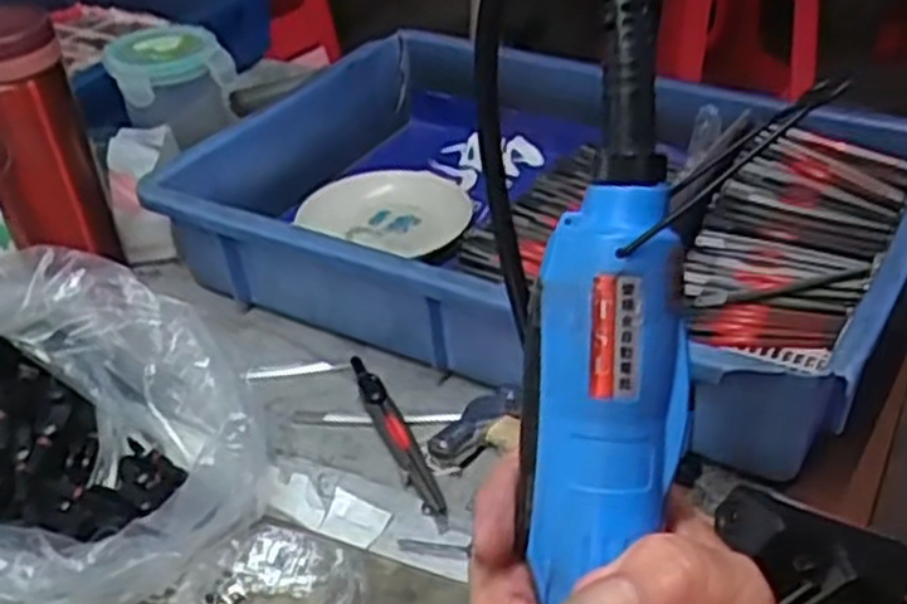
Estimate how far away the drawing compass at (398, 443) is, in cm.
52.6
